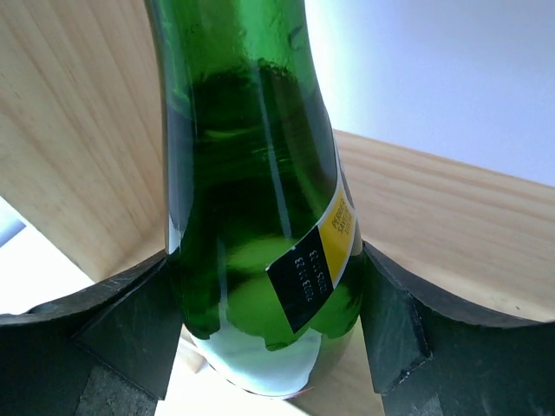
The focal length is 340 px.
- The surface at (191, 21) and the surface at (327, 136): which of them is farther from the lens?
- the surface at (327, 136)
- The surface at (83, 178) and the surface at (44, 317): which of them is farther from the lens?
- the surface at (83, 178)
- The surface at (192, 181) and the surface at (269, 359): which of them is farther from the lens?
- the surface at (269, 359)
- Where along the depth axis is the surface at (375, 331), counting from the camera in cm?
- roughly 10.2cm
- Estimate the true distance between the surface at (44, 317) and the surface at (191, 21). Report lengths in cm.
- roughly 6.2cm
